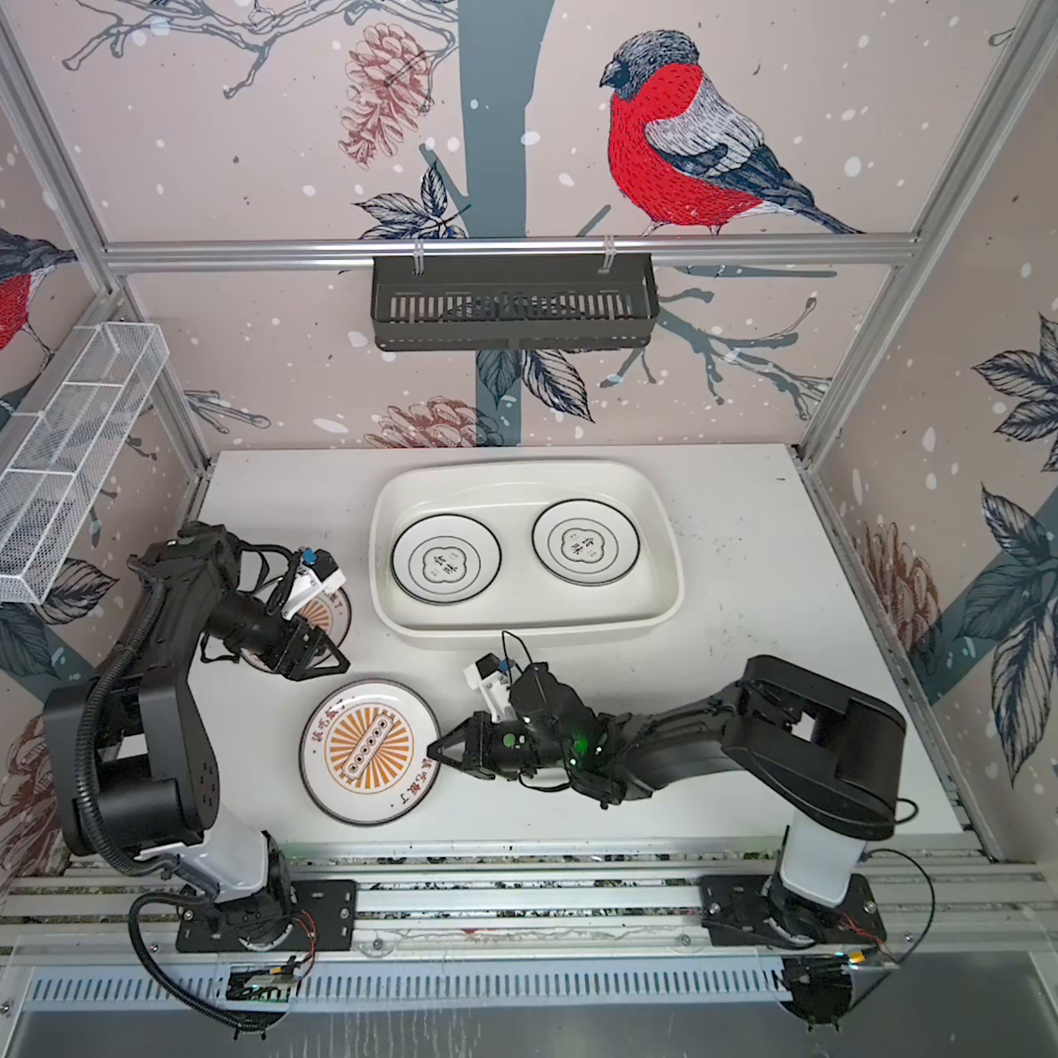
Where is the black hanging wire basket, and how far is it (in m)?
(467, 301), 1.081 m
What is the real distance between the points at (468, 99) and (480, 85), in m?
0.02
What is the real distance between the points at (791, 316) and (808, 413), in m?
0.23
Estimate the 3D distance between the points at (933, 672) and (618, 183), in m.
0.85
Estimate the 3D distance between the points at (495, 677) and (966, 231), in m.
0.89
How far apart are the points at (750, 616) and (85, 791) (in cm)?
91.7
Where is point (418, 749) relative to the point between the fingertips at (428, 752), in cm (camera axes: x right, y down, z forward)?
-1.4, -0.1, 0.6
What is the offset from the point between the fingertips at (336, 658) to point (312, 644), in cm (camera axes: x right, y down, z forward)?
-1.0, -3.5, -8.4
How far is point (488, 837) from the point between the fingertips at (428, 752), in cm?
12.9
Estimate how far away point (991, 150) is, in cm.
82.5
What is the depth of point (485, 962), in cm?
72.3
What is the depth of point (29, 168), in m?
0.82
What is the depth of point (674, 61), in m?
0.79
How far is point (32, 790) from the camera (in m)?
0.82
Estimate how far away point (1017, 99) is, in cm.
78.0
